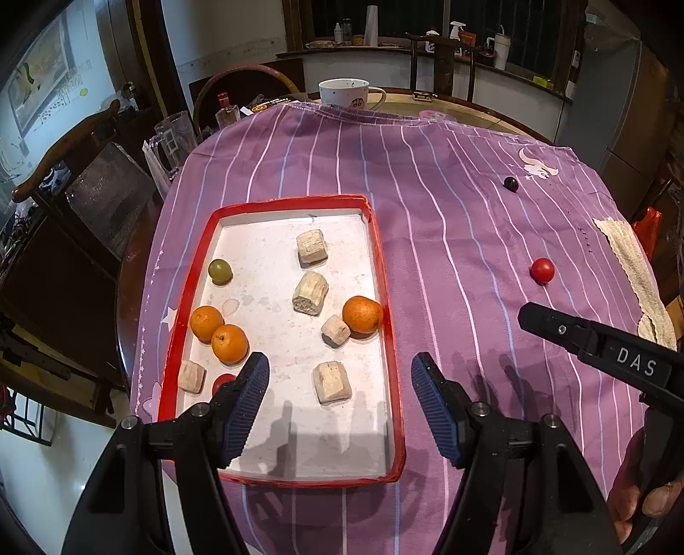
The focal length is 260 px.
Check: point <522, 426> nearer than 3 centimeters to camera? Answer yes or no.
no
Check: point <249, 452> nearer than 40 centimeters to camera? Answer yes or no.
yes
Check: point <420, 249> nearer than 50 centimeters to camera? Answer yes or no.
yes
